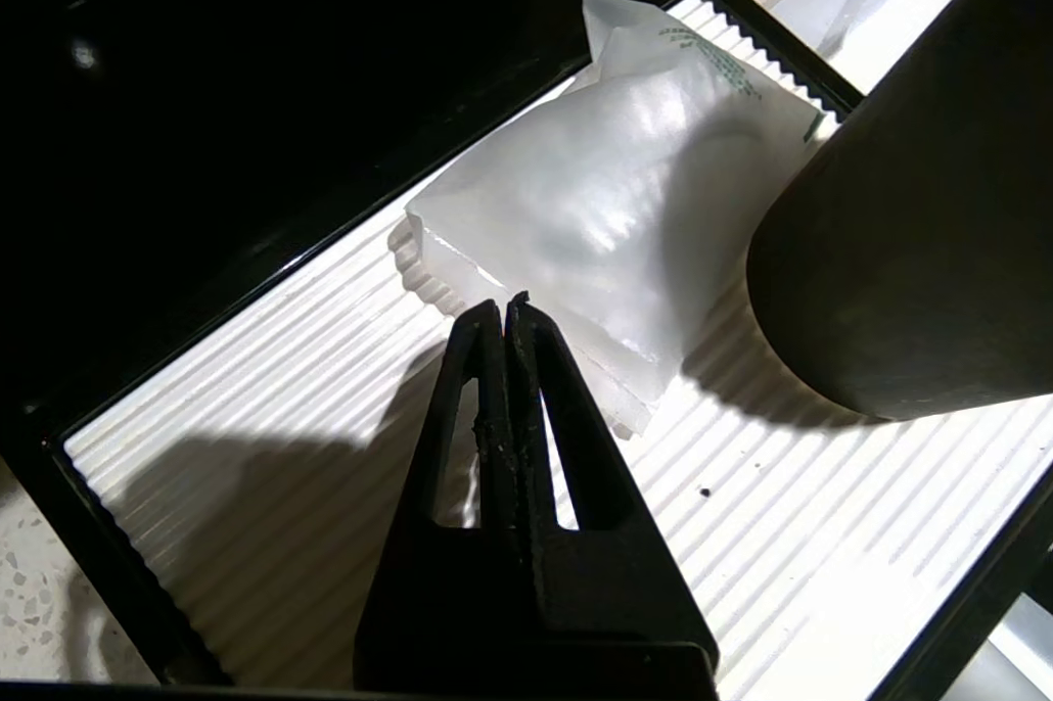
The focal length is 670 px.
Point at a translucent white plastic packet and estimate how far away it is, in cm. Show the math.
Location: (598, 206)
Edges: (501, 129), (733, 276)
Apparent size = √((733 − 501)² + (276 − 129)²) = 275 px
Actual size ≈ 6.2 cm
Distance = focal length × actual size ÷ apparent size = 670 × 6.2 ÷ 275 = 15.1 cm
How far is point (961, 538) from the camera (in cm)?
13.9
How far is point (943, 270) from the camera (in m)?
0.103
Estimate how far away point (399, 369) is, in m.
0.142
